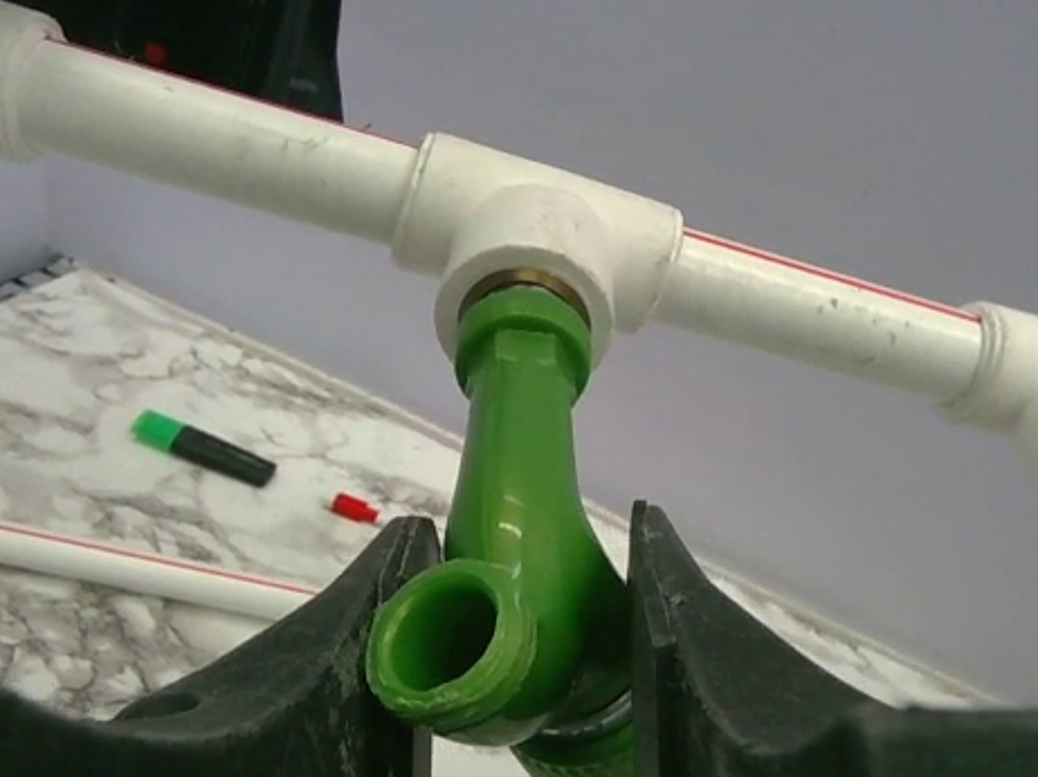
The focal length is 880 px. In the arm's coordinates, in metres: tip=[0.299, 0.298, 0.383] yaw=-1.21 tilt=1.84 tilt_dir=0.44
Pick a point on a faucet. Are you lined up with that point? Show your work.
Faucet: pixel (513, 526)
Going straight down, the gripper lands at: (529, 535)
Offset right in the picture ≈ -0.006 m
Offset up in the picture ≈ -0.015 m
Picture right, in the arm's axes = (cos(yaw), sin(yaw)) = (cos(-1.21), sin(-1.21)) = (0.353, -0.936)
Picture up, in the arm's axes = (-sin(yaw), cos(yaw)) = (0.936, 0.353)
Move = offset right · picture right + offset up · picture up = -0.006 · (0.353, -0.936) + (-0.015) · (0.936, 0.353) = (-0.016, 0.000) m
New position = tip + move = (0.299, 0.298) + (-0.016, 0.000) = (0.283, 0.298) m
Distance to move = √((-0.016)² + 0.000²) = 0.016 m
Lined up (within 0.02 m)? 0.016 < 0.02, so yes
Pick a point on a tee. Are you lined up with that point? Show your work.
Tee: pixel (535, 245)
Going straight down, the gripper lands at: (529, 535)
Offset right in the picture ≈ -0.008 m
Offset up in the picture ≈ 0.053 m
Picture right, in the arm's axes = (cos(yaw), sin(yaw)) = (cos(-1.21), sin(-1.21)) = (0.353, -0.936)
Picture up, in the arm's axes = (-sin(yaw), cos(yaw)) = (0.936, 0.353)
Move = offset right · picture right + offset up · picture up = -0.008 · (0.353, -0.936) + 0.053 · (0.936, 0.353) = (0.047, 0.026) m
New position = tip + move = (0.299, 0.298) + (0.047, 0.026) = (0.346, 0.324) m
Distance to move = √(0.047² + 0.026²) = 0.054 m
Lined up (within 0.02 m)? 0.054 ≥ 0.02, so no
